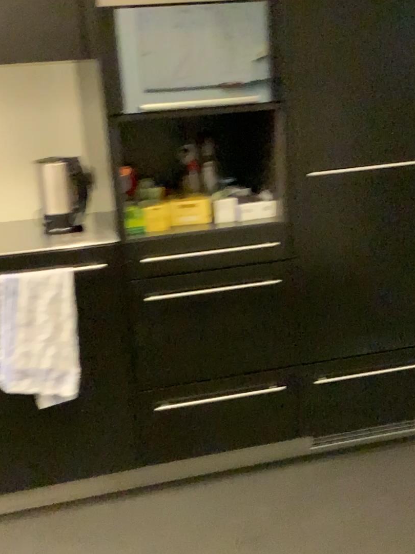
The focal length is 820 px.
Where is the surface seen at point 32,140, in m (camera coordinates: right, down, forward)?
(-0.64, -0.49, 3.02)

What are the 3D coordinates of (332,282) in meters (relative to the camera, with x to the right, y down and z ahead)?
(0.43, 0.02, 2.82)

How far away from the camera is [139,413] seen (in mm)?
2719

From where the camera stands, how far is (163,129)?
3.18 metres

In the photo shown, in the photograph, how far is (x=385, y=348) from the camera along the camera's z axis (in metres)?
2.94

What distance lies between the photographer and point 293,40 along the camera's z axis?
2592 mm

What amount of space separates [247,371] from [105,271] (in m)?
0.61

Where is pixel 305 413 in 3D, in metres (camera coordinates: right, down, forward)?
(0.35, 0.49, 2.91)

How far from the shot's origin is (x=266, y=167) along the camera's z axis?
8.82ft

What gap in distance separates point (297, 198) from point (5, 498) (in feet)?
4.53

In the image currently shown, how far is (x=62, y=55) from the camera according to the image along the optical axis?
2.62 metres

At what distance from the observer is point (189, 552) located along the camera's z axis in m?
2.44

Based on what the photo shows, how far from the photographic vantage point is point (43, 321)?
252cm

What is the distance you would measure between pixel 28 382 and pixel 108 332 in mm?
299

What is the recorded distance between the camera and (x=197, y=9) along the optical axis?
2.50 meters

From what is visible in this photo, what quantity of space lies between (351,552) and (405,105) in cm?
145
